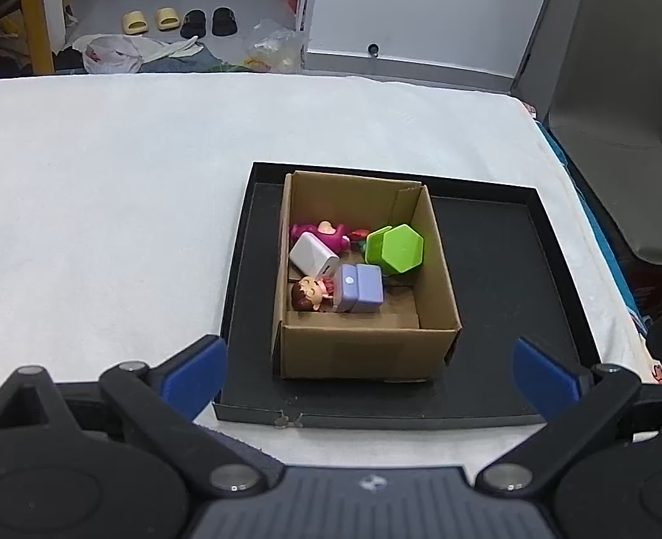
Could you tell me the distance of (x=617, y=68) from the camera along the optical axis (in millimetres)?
839

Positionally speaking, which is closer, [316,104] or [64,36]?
[316,104]

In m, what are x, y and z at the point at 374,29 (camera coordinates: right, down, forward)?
(0.153, -0.903, 1.606)

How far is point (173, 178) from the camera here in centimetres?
60.2

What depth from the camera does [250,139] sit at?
67.4cm

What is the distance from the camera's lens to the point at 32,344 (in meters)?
0.424

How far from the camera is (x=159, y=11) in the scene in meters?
1.795

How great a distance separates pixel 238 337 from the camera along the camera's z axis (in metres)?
0.466

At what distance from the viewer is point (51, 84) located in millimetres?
720

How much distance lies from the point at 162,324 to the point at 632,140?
1074 millimetres

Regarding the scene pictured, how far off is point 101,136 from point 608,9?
3.317 feet

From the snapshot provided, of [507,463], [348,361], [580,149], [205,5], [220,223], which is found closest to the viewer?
[507,463]

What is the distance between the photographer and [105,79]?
74.2cm

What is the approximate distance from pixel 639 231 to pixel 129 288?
78.2 centimetres

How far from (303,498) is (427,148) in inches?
27.85

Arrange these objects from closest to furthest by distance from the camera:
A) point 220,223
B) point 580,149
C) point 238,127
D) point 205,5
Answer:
1. point 220,223
2. point 238,127
3. point 580,149
4. point 205,5

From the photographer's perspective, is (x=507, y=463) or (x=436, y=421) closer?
(x=507, y=463)

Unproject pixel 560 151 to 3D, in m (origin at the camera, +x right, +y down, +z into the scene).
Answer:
(0.443, -0.225, 0.812)

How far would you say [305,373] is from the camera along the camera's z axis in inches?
16.62

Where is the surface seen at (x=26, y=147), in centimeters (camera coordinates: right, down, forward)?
(-48.7, -17.8, 60.9)

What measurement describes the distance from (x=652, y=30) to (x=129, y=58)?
1666 millimetres

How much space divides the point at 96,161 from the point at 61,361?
12.50 inches

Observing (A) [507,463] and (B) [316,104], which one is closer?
(A) [507,463]
